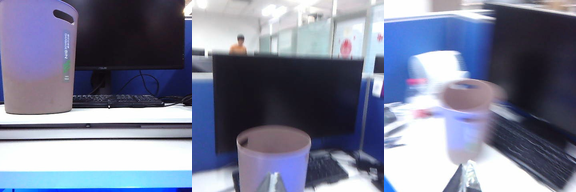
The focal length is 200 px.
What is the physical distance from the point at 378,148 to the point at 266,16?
18.988 feet

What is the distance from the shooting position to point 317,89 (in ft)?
2.678

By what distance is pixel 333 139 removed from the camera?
1103 millimetres

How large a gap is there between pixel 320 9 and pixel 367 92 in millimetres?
3872

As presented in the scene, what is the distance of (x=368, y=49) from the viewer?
7.141 feet

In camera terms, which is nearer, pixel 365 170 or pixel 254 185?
pixel 254 185

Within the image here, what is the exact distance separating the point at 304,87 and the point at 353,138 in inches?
22.47

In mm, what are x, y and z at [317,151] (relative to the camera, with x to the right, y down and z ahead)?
(156, 294, 1057)

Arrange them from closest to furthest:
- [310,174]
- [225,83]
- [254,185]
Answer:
1. [254,185]
2. [225,83]
3. [310,174]

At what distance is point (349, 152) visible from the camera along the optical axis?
42.40 inches

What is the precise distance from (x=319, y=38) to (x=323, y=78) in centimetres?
218.5

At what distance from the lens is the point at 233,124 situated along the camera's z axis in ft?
2.333

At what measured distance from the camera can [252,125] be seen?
73.9 cm

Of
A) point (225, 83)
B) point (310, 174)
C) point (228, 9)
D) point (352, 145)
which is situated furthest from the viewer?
point (228, 9)

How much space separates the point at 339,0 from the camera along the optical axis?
3.482m

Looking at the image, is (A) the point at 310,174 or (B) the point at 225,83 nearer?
(B) the point at 225,83

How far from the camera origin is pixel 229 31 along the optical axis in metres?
6.346

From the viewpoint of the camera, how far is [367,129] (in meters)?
1.158

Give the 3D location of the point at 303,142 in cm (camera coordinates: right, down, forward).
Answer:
(4.7, 14.0, 60.5)

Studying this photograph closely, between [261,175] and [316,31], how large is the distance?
2.723 metres

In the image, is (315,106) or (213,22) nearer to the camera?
(315,106)

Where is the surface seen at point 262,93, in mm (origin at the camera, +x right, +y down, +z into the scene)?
(-93, -8, 728)

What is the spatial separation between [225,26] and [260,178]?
6565mm
